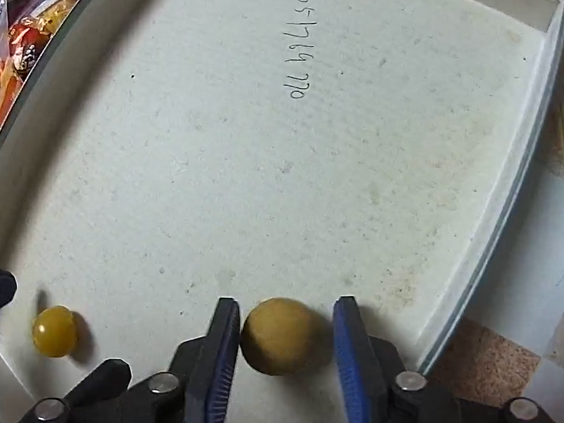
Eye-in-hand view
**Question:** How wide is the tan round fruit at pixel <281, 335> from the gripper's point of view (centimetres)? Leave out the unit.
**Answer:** 2.2

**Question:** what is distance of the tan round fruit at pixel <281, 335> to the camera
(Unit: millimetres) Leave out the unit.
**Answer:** 107

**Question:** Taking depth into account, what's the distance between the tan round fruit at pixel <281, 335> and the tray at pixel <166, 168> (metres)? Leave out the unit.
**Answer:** 0.083

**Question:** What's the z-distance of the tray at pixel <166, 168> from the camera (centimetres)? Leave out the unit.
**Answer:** 15.1

